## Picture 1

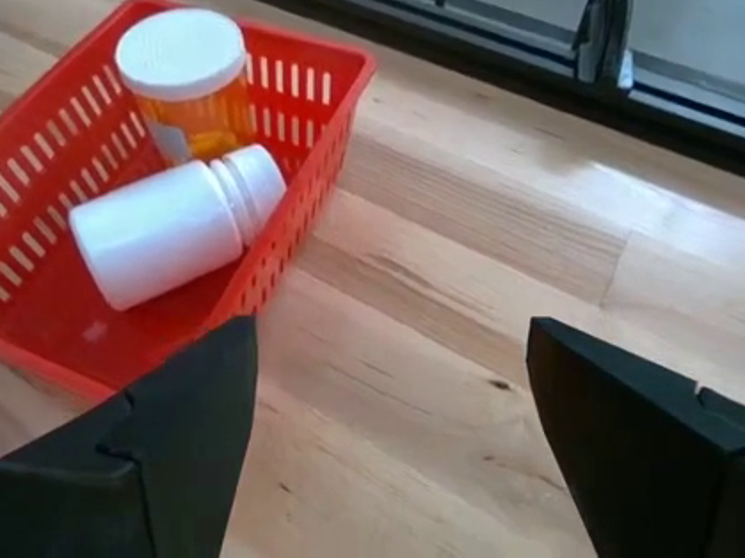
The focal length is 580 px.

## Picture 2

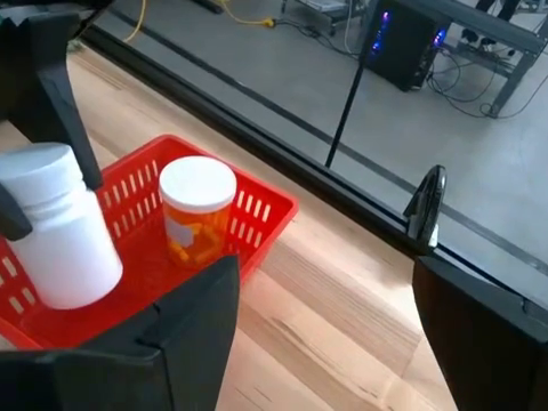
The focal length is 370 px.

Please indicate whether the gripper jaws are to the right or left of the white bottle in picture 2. right
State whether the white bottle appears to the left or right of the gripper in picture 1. left
